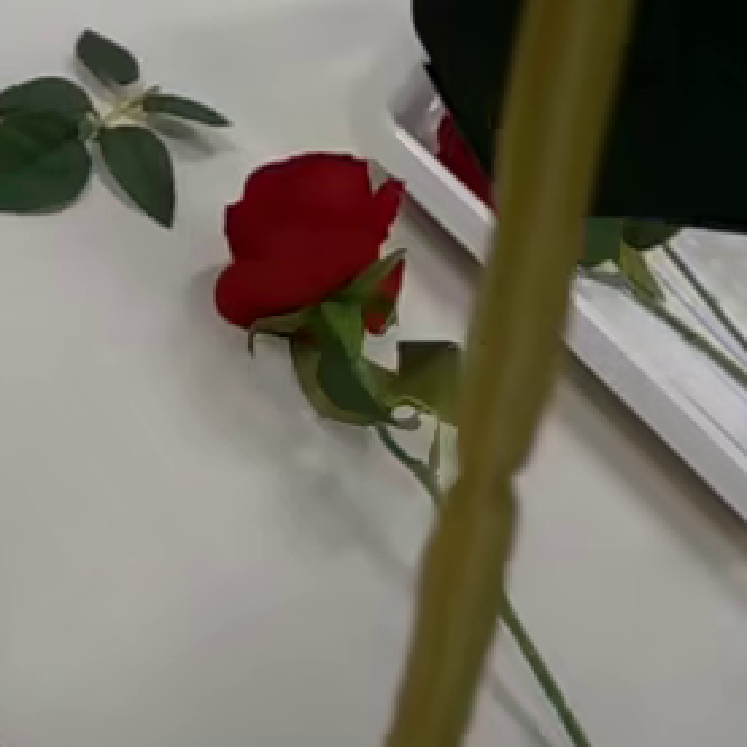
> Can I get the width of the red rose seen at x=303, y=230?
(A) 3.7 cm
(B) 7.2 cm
(B) 7.2 cm
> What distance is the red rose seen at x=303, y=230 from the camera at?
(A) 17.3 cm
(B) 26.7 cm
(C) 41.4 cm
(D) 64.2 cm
(C) 41.4 cm
